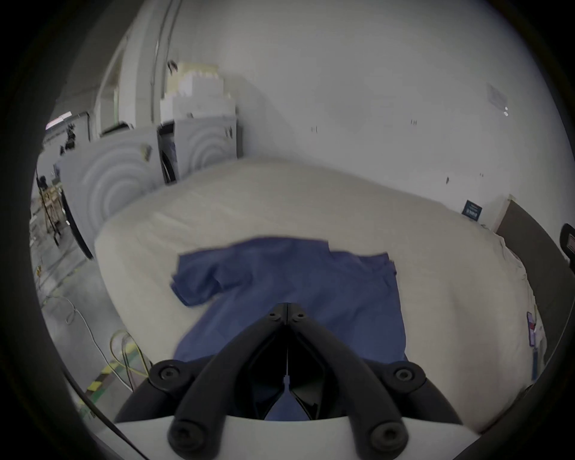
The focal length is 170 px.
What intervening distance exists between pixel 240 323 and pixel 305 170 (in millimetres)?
865

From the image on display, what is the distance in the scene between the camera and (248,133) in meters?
1.253

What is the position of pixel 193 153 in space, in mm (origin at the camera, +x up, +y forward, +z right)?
(476, 870, -582)

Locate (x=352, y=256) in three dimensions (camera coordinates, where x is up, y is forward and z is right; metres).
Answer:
(-0.059, 0.366, 0.147)

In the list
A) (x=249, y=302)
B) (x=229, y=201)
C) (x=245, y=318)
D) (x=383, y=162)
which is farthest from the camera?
(x=383, y=162)

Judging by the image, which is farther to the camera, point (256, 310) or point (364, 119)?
point (364, 119)

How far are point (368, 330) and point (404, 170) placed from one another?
3.466ft

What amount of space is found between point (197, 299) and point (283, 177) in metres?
0.674

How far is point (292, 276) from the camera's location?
0.318m

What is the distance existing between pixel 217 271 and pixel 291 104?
3.975ft

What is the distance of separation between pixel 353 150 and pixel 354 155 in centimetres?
3.6

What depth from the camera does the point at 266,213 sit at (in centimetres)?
50.4

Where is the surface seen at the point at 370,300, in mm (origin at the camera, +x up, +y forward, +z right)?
(-132, 279, 156)

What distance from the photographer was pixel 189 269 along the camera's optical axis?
0.926 ft

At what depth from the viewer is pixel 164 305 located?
0.765 ft

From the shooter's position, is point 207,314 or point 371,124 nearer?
point 207,314

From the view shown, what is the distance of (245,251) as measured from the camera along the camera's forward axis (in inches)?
13.68

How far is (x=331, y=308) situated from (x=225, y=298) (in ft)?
0.594

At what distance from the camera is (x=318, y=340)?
0.067 m

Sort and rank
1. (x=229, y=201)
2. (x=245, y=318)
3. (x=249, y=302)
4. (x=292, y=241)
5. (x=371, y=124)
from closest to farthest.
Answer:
(x=245, y=318) → (x=249, y=302) → (x=292, y=241) → (x=229, y=201) → (x=371, y=124)

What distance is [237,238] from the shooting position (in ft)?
1.321

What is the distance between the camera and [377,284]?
1.017 ft

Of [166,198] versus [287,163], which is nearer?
[166,198]
